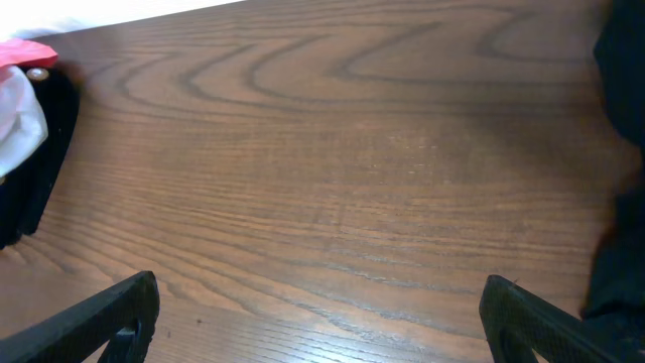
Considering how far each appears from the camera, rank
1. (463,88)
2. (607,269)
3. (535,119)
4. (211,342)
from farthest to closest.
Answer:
1. (211,342)
2. (463,88)
3. (535,119)
4. (607,269)

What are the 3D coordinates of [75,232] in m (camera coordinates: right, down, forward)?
(-0.308, 0.066, 0.408)

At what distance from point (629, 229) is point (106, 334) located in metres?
0.287

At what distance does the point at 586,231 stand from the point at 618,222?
0.74 inches

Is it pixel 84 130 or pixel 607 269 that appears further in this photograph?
pixel 84 130

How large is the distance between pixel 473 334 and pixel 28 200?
549 mm

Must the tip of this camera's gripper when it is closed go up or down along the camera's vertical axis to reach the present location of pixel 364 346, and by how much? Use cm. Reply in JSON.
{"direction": "down", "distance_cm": 10.0}

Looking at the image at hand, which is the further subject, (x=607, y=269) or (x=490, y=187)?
(x=490, y=187)

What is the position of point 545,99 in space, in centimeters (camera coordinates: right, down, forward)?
(18.1, -6.4, 25.8)

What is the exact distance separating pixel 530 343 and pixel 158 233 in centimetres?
36.7

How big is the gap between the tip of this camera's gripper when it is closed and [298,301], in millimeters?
210

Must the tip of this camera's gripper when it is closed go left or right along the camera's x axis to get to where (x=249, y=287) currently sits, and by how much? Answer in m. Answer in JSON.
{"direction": "left", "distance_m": 0.066}

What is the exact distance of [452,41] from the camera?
0.296 meters

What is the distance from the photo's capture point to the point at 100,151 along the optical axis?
42.6 cm

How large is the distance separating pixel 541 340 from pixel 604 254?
0.205m

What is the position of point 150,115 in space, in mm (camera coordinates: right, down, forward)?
(-212, -81, 409)

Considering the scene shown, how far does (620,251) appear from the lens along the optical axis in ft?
0.685

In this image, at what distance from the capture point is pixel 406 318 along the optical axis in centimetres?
25.8

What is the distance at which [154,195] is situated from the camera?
37.7 centimetres

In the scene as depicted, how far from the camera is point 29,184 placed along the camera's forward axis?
0.433 meters

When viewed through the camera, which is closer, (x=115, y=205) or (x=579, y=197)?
(x=579, y=197)

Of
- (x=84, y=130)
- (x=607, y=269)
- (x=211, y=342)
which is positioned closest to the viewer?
(x=607, y=269)

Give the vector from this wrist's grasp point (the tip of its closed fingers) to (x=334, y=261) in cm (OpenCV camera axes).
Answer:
(1.3, 3.7, 19.3)

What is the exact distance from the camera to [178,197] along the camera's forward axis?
364mm

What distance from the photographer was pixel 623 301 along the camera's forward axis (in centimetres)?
19.9

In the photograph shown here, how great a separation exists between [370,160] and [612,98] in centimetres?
17.8

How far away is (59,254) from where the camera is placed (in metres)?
0.408
